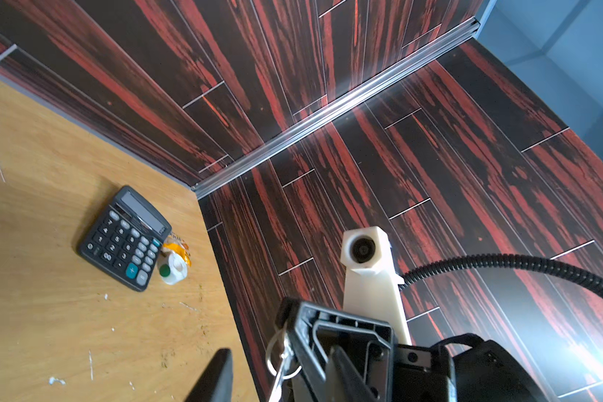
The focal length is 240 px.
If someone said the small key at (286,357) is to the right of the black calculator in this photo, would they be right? yes
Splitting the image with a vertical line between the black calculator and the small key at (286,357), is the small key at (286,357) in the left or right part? right
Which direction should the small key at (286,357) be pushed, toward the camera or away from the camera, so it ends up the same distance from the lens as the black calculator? away from the camera
